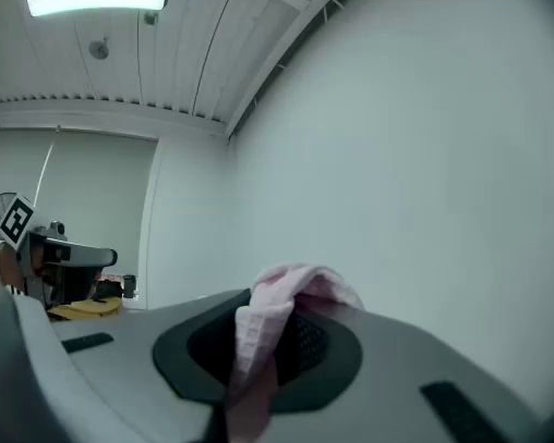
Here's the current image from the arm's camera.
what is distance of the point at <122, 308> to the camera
Estimated at 128.6 centimeters.
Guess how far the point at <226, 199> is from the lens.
Its depth is about 206.1 centimeters.
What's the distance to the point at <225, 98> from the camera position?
The point at <225, 98> sits about 166.7 centimeters away.
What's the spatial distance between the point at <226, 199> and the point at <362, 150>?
roughly 177.5 centimeters
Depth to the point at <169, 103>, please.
The camera is 160.0 centimeters from the point at <169, 103>.
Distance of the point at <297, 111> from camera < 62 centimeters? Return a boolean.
false
